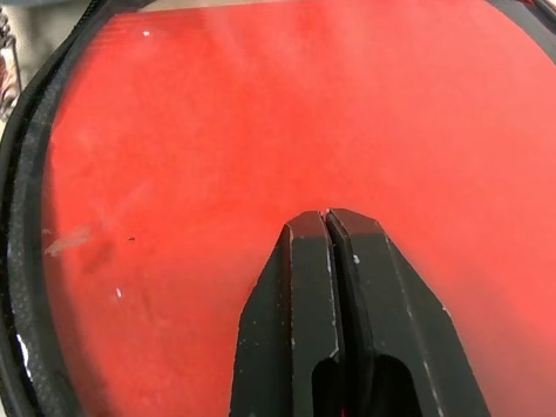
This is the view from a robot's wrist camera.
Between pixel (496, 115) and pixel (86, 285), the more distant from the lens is pixel (496, 115).
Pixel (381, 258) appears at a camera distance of 0.075 metres.
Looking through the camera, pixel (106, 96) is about 0.112 metres away.
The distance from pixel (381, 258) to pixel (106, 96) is 0.078 metres.
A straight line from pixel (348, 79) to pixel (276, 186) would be 0.039 metres long.
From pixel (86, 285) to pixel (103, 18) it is 0.071 metres.
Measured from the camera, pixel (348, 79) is 0.125 metres away.
